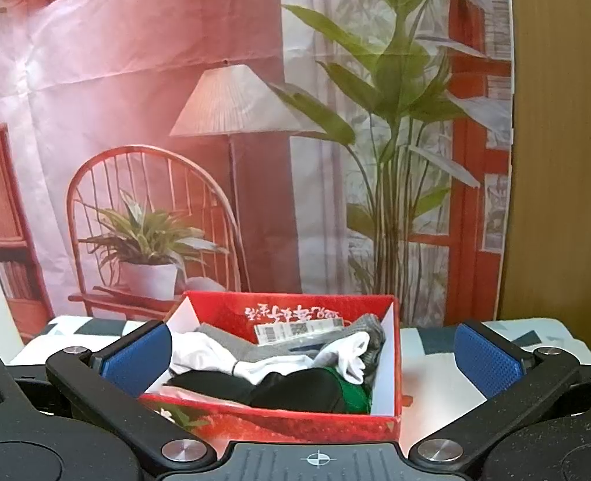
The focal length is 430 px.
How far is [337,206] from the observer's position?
31.18 inches

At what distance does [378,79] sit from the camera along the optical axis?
690 millimetres

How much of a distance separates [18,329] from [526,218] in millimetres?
1336

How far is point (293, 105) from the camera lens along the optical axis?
0.733 meters

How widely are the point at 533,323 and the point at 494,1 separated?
1.871ft

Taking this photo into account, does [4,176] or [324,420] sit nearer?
[324,420]

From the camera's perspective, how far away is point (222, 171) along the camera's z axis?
2.629 ft

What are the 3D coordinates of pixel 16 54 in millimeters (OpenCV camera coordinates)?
(-640, -407, 766)

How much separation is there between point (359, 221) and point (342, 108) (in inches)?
8.22

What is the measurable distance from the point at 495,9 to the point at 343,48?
0.906 ft

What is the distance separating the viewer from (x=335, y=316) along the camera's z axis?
0.602m

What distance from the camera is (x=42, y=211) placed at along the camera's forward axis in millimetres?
907

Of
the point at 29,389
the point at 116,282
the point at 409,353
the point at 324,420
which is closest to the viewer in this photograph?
the point at 29,389

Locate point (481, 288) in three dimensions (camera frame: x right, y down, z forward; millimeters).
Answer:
(364, 97, 796)

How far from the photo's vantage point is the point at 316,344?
60.5 centimetres

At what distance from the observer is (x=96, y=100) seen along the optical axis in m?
0.783

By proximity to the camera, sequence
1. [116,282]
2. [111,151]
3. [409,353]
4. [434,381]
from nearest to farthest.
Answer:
[434,381] → [409,353] → [111,151] → [116,282]

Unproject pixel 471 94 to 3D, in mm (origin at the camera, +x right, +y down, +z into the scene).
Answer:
(300, -249, 670)

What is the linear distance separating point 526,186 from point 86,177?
2.885ft

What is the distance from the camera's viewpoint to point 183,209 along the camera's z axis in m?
0.846

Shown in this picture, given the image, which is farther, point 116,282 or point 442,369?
point 116,282

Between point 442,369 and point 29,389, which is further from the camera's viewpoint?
point 442,369

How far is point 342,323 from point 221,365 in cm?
17.8
